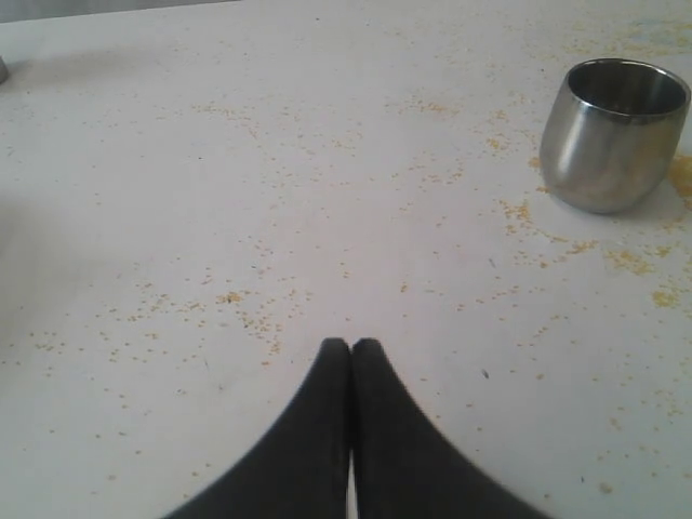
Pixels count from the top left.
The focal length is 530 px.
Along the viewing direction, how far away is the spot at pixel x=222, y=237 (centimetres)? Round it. 35
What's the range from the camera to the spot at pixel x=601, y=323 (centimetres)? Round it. 28
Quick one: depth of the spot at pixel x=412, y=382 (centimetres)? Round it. 26
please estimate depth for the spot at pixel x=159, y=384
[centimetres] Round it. 27
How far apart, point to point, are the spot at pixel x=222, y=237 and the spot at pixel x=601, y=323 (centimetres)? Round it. 23
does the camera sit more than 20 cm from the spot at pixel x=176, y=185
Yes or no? Yes.
